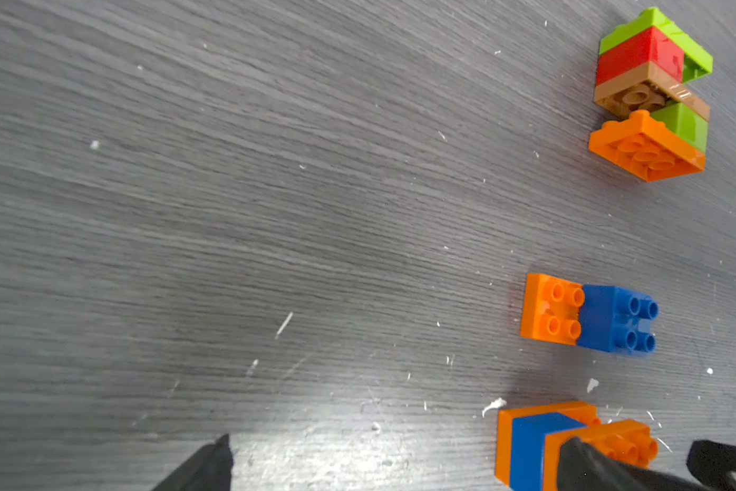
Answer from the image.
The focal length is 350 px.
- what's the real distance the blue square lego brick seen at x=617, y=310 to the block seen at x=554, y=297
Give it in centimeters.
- 3.2 cm
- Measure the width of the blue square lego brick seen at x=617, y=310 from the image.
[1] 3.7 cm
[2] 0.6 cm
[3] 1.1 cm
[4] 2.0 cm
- [1] 3.7 cm
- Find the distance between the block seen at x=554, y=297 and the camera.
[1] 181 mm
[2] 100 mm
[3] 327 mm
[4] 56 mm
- [1] 181 mm
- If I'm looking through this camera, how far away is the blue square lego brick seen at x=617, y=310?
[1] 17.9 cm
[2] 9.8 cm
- [1] 17.9 cm
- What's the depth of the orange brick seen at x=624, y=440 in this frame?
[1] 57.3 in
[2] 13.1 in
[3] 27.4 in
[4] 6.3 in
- [4] 6.3 in
